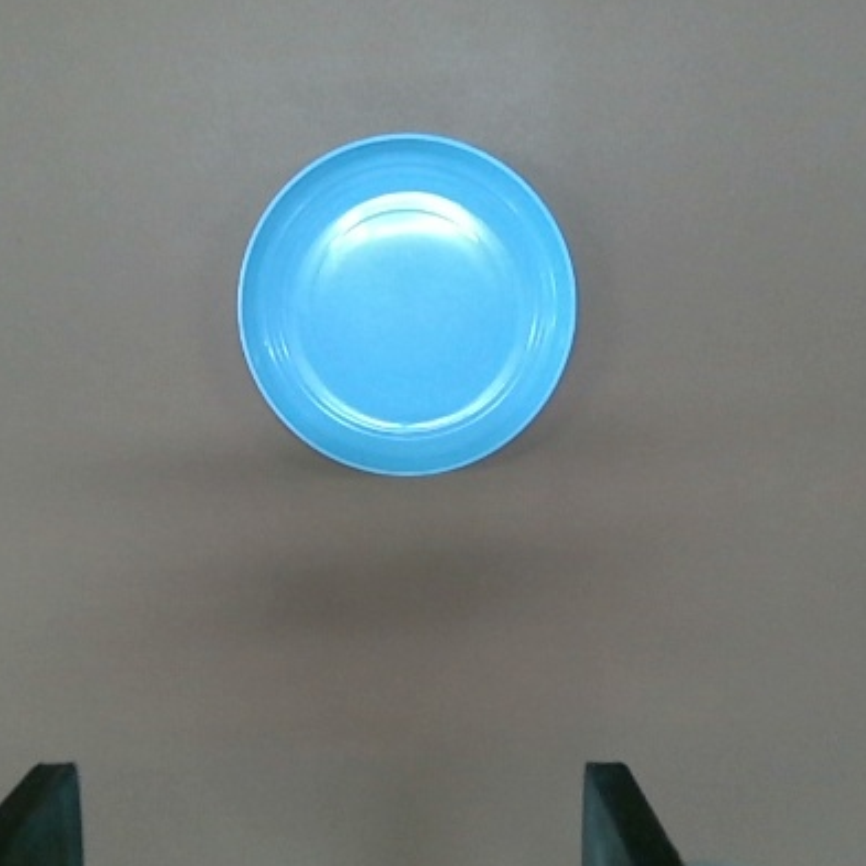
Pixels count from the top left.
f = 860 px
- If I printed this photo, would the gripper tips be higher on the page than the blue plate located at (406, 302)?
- No.
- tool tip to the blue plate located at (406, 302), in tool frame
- 2.1 centimeters to the right, 12.5 centimeters up and 36.4 centimeters forward from the fingertips.
